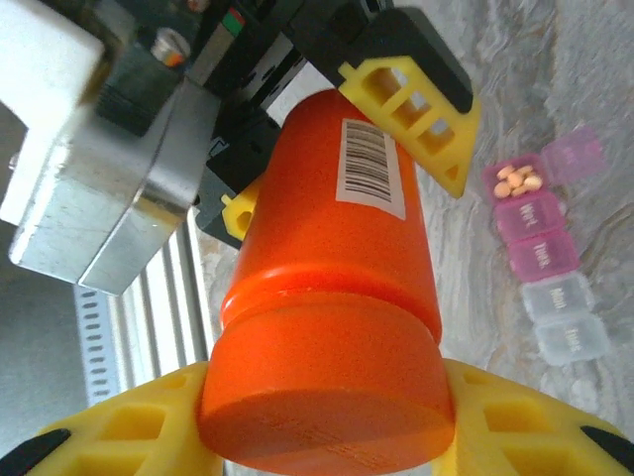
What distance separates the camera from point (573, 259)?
25.7cm

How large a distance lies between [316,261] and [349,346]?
0.019 metres

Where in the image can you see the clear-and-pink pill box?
[542,253]

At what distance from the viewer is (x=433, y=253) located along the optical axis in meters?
0.303

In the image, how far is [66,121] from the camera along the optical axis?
61 mm

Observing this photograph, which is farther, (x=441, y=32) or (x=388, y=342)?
(x=441, y=32)

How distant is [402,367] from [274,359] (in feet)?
0.072

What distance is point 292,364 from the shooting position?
64 mm

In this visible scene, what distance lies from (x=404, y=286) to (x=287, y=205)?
34mm

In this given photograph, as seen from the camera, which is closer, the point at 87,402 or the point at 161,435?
the point at 161,435

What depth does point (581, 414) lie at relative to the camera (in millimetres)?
68

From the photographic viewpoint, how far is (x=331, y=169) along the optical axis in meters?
0.100

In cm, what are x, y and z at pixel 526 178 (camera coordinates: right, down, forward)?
(14.8, -4.3, 27.4)

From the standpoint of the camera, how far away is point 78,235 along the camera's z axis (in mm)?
73

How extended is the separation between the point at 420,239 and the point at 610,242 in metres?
0.252

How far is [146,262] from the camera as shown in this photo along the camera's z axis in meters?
0.080

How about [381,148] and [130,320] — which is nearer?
[381,148]

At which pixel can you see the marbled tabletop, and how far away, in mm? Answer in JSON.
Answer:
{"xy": [535, 59], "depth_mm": 287}

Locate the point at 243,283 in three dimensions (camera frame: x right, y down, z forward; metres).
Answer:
(-0.016, 0.009, 0.082)
